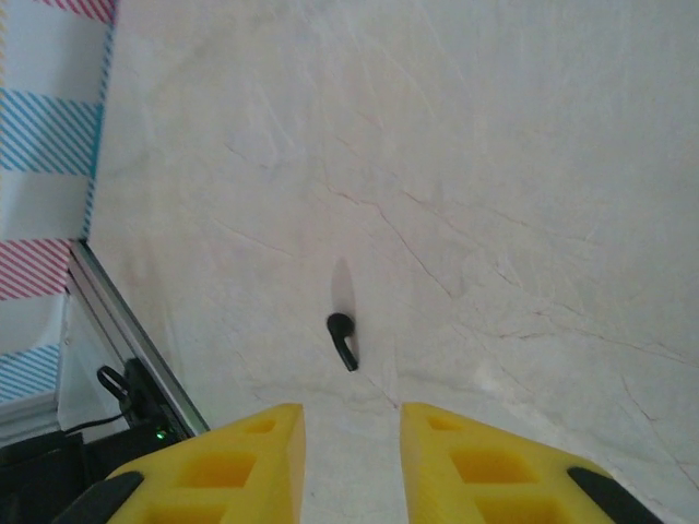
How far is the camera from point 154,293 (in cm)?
39.6

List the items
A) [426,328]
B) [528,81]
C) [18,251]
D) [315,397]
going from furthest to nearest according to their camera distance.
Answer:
[18,251] > [315,397] > [426,328] > [528,81]

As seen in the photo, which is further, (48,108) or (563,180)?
(48,108)

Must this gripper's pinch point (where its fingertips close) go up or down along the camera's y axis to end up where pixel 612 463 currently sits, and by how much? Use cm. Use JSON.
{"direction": "down", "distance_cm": 3.8}

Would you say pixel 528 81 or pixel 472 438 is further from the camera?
pixel 528 81

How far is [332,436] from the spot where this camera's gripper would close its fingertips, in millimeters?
173

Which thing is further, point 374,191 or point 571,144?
point 374,191

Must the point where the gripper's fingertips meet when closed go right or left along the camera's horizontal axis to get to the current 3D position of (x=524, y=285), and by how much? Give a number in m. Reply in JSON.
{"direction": "right", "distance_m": 0.071}

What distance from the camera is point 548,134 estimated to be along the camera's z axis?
0.527ft

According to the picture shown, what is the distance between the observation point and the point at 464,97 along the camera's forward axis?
182 millimetres

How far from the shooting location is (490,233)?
179 mm

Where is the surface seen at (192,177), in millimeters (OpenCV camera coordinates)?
(-118, -67, 333)

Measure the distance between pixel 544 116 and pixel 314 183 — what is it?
4.96 inches

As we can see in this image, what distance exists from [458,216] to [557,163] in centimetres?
4.5

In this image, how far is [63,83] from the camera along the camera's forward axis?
1.494 feet

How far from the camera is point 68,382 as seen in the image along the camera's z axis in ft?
1.948

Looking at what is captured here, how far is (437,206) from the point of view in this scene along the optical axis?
0.194m

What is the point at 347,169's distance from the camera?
8.98 inches

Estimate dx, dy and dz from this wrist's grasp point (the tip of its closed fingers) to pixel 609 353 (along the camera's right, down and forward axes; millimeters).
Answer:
(94, -3, 60)

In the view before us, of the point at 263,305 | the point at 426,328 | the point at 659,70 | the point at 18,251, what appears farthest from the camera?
the point at 18,251

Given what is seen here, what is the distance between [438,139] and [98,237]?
431mm

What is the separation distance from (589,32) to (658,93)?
0.106 feet

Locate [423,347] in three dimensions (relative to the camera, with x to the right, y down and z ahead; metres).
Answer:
(0.038, 0.040, 0.205)

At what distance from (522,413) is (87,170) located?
21.41 inches

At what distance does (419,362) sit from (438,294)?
0.117 feet

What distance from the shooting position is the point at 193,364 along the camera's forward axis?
14.04 inches

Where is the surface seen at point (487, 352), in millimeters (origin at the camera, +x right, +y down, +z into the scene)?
(61, 38, 184)
